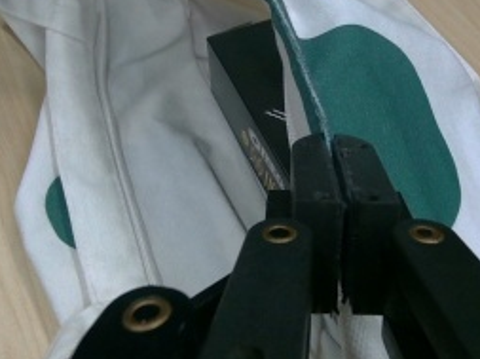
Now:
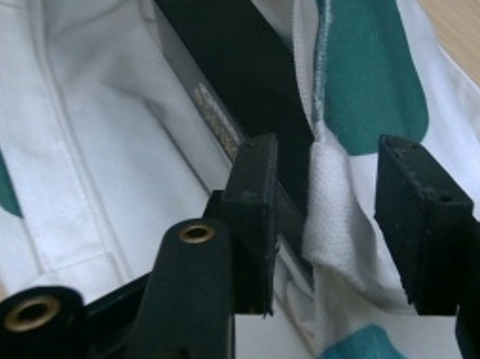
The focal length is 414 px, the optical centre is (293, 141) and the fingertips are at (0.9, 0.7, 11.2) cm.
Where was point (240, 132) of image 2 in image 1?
[285, 179]
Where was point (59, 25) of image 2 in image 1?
[119, 60]
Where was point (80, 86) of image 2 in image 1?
[134, 120]
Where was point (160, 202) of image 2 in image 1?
[202, 242]
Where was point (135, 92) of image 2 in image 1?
[184, 128]
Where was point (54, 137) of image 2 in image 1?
[108, 168]
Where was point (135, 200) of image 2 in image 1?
[179, 238]
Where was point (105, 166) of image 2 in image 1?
[153, 201]
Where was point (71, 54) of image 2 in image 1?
[127, 88]
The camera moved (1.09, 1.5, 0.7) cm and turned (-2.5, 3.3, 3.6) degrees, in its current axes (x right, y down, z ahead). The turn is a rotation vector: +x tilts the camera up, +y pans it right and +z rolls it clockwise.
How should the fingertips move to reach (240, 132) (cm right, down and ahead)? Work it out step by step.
Match in image 1: (285, 179)
Lens distortion: small
Without the rotation = (285, 179) rotated by (2.5, -3.3, -3.6) degrees = (263, 162)
Parallax in y = 162 - 132 = 30 px
Pixels from centre = 162 - 141 = 21 px
Depth = (focal length * move down - pixels from centre * move ahead) / parallax = (414 * 1.5 - 21 * 0.7) / 30 = (621 - 14.7) / 30 = 606.3 / 30 = 20.2 cm
Right of the camera = (x - centre x) * depth / focal length = (240 - 293) * 20.2 / 414 = -2.6 cm
Down from the camera = (y - centre y) * depth / focal length = (132 - 141) * 20.2 / 414 = -0.4 cm
From the fingertips = (right, down, depth) - fingertips = (-2.6, -0.4, 20.2) - (0.9, 0.7, 11.2) = (-3.5, -1.1, 9.0) cm
Between the fingers? no
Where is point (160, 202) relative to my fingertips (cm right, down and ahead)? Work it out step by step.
Match in image 1: (202, 242)
Lens distortion: small
Without the rotation = (202, 242) rotated by (2.5, -3.3, -3.6) degrees = (184, 231)
Parallax in y = 231 - 202 = 29 px
Pixels from centre = 231 - 141 = 90 px
Depth = (focal length * move down - pixels from centre * move ahead) / parallax = (414 * 1.5 - 90 * 0.7) / 29 = (621 - 63) / 29 = 558 / 29 = 19.2 cm
Right of the camera = (x - centre x) * depth / focal length = (160 - 293) * 19.2 / 414 = -6.2 cm
Down from the camera = (y - centre y) * depth / focal length = (202 - 141) * 19.2 / 414 = 2.8 cm
From the fingertips = (right, down, depth) - fingertips = (-6.2, 2.8, 19.2) - (0.9, 0.7, 11.2) = (-7.1, 2.1, 8.0) cm
Between the fingers? no
